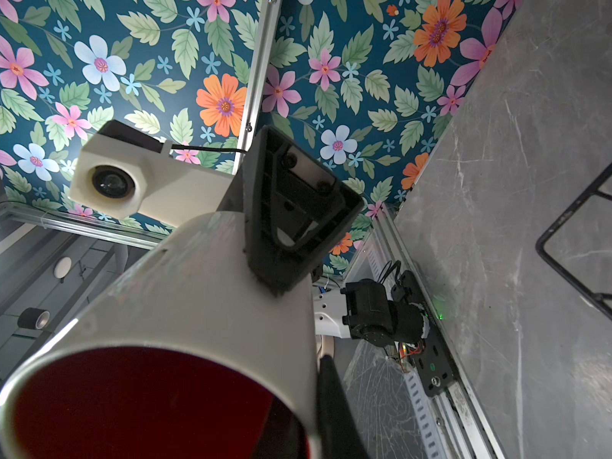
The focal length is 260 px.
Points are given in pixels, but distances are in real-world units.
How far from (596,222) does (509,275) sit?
0.342 feet

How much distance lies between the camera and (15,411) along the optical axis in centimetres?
6.8

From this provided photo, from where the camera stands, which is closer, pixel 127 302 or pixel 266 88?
pixel 127 302

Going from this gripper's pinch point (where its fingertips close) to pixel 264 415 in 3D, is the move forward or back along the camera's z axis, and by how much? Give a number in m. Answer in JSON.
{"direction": "forward", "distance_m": 0.018}

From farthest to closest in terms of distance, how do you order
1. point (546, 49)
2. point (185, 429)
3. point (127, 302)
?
point (546, 49), point (185, 429), point (127, 302)

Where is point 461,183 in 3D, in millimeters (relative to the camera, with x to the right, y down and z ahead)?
(271, -75, 446)

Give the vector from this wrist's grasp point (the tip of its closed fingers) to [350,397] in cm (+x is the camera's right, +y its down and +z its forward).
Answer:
(11.0, 33.2, 53.7)

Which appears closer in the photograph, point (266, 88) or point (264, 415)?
point (264, 415)

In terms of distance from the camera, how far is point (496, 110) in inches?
15.95

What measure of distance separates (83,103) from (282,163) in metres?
0.654

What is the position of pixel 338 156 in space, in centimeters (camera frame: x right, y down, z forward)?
(8.1, -16.8, 62.1)

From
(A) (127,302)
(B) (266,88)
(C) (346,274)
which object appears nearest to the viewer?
(A) (127,302)

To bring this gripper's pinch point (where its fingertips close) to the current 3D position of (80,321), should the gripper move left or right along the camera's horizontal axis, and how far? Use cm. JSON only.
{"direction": "left", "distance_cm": 5.8}

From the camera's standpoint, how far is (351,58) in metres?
0.503

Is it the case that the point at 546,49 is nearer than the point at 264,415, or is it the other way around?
the point at 264,415

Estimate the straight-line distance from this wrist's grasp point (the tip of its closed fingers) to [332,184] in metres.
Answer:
0.084

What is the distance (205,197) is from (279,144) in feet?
0.219

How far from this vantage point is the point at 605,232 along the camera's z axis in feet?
0.828

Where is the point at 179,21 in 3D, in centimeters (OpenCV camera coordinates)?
(-23.3, -36.1, 46.4)

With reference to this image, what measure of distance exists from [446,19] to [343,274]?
0.650m

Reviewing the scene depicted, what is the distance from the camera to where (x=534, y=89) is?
0.351m

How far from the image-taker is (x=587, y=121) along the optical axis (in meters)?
0.283

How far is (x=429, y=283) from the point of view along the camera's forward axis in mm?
472

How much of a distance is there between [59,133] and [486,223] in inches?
34.28

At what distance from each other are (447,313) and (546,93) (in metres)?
0.322

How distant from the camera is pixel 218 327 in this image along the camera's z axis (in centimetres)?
6.8

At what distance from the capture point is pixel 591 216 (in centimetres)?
26.5
